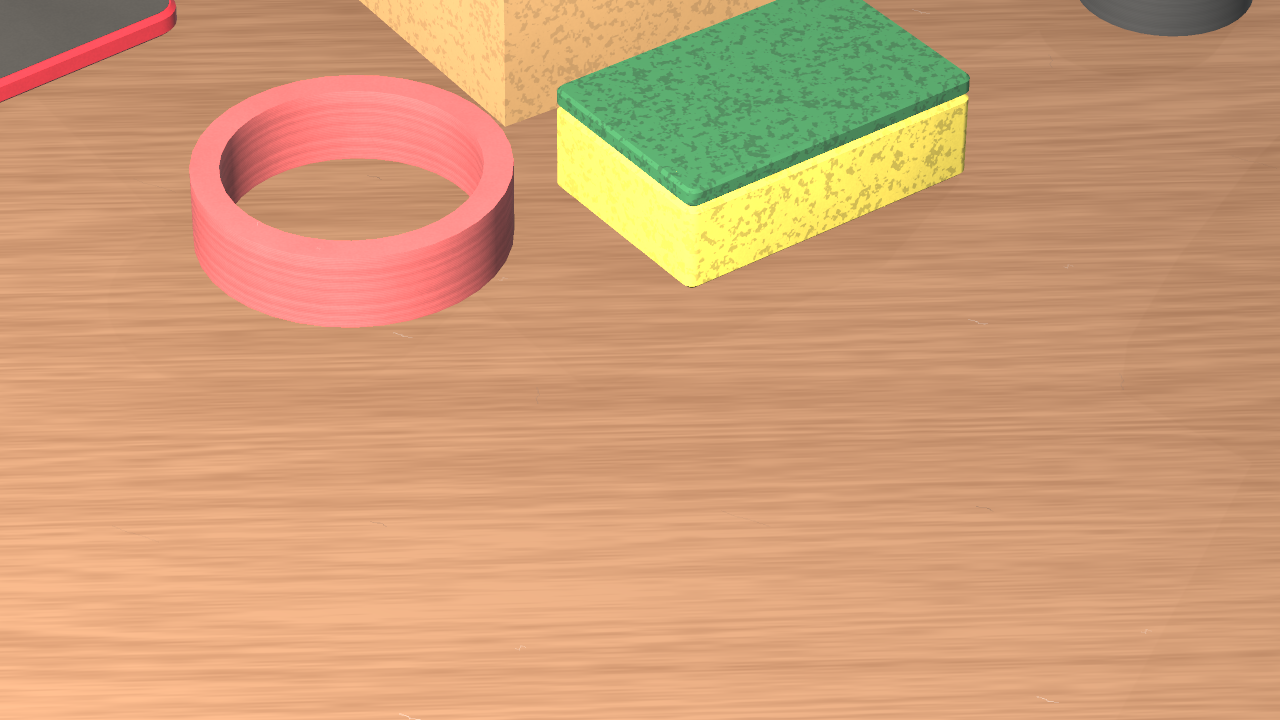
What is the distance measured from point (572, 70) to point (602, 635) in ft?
0.818

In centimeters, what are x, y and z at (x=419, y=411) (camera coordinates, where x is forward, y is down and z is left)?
(128.6, 1.4, 6.1)

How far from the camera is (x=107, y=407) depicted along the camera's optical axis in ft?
4.220

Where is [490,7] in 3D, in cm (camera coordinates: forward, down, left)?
(138.1, -10.4, 4.4)

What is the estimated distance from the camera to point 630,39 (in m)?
1.410

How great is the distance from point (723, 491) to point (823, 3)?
195 millimetres

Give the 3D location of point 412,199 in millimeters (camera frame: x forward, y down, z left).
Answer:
(1368, -47, 67)

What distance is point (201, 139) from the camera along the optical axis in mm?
1349

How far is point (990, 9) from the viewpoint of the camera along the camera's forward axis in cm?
145.3

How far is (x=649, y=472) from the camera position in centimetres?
126.5

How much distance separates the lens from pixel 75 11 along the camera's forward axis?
4.699 feet

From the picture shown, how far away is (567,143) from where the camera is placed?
1357 mm

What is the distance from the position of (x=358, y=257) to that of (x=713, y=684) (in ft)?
0.601

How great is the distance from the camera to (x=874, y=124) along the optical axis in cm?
134.3

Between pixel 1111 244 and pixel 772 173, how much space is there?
0.104 m

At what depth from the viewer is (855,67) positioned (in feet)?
4.469

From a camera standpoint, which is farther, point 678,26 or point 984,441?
point 678,26

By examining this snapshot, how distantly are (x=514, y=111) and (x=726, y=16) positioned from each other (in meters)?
0.078

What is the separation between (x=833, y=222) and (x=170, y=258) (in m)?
0.192

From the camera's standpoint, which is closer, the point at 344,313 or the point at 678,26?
the point at 344,313

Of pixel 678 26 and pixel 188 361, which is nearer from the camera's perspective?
pixel 188 361
